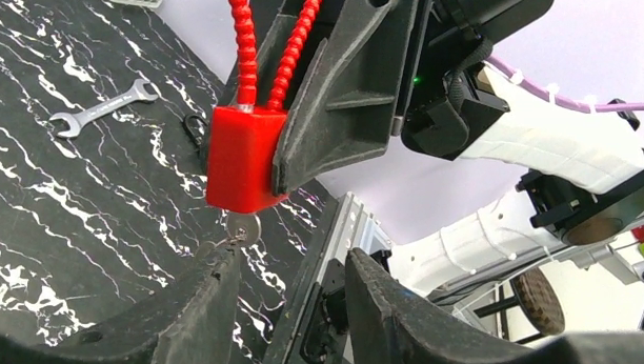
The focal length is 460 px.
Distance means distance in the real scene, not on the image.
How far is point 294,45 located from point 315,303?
562 millimetres

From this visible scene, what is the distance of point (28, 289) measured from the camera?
39.6 cm

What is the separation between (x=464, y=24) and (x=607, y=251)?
0.749 m

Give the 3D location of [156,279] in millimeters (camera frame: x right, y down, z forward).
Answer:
(-188, 110, 500)

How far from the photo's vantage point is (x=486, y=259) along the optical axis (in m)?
0.543

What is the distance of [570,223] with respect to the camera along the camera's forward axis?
0.466 metres

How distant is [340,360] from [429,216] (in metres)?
0.376

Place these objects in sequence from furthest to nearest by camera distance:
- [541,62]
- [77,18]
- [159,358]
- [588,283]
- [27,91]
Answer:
[588,283] > [541,62] > [77,18] > [27,91] > [159,358]

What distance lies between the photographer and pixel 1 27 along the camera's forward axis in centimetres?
51.8

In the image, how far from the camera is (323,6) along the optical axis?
0.632 ft

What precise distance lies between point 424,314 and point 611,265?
0.957m

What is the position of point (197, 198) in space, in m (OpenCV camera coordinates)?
(-0.170, 0.022, 0.612)

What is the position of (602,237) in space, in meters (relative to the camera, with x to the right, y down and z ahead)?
(0.287, 0.057, 0.477)

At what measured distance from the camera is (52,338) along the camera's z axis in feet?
1.278

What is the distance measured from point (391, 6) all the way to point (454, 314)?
92.4cm

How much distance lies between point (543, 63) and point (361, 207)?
405 mm

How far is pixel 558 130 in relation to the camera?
37.1cm

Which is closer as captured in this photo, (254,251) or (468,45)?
(468,45)

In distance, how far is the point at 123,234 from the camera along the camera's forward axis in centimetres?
49.9

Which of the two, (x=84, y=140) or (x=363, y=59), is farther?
(x=84, y=140)

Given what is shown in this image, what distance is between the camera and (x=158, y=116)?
637mm

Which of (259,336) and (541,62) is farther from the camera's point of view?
(541,62)

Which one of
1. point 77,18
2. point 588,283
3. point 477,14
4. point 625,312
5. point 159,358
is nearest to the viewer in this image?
point 159,358
